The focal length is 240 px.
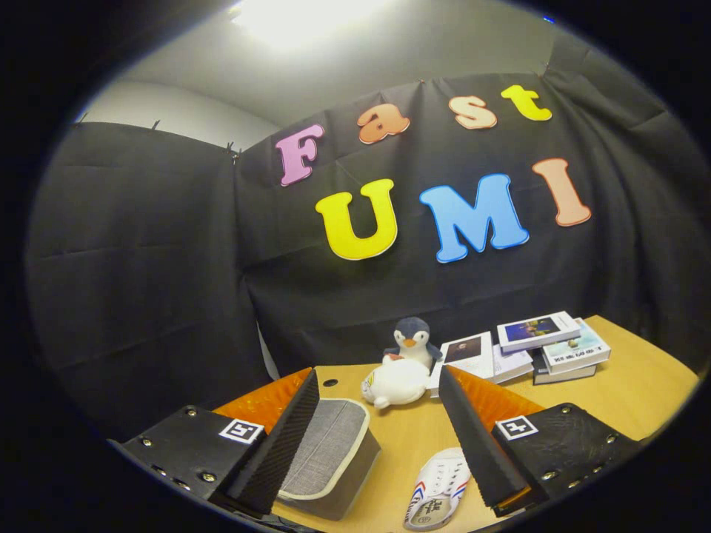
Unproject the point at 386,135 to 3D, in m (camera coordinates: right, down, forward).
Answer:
(0.118, -0.645, 0.889)

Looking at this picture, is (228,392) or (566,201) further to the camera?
(228,392)

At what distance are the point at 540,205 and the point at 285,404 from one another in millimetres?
974

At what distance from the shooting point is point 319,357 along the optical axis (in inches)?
41.37

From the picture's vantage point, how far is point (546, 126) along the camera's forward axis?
603mm

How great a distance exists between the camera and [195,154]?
0.88 metres

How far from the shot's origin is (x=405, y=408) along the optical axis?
51.1cm

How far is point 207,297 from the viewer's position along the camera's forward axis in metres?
0.91

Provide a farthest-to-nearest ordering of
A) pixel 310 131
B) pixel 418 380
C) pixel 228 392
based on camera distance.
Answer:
pixel 310 131 > pixel 228 392 > pixel 418 380

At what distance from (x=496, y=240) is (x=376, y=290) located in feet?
1.66

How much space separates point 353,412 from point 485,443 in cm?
35.1

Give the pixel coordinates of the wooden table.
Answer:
(631, 393)

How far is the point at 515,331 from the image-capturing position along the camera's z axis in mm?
576

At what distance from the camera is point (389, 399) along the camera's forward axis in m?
0.51

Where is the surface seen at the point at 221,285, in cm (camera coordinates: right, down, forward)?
(-61.9, 9.1, 99.2)

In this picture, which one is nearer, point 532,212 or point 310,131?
point 532,212

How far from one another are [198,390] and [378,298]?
0.89 m

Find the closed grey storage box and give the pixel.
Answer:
(327, 458)

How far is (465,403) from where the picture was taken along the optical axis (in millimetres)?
87
